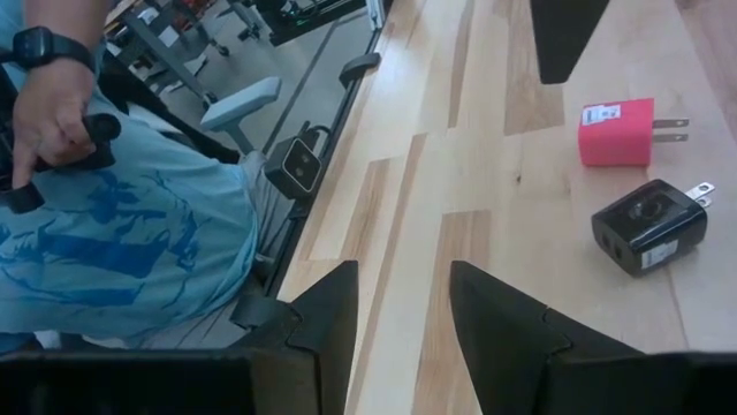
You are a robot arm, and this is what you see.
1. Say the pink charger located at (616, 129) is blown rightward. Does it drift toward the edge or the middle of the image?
the edge
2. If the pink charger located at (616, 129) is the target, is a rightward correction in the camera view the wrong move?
no
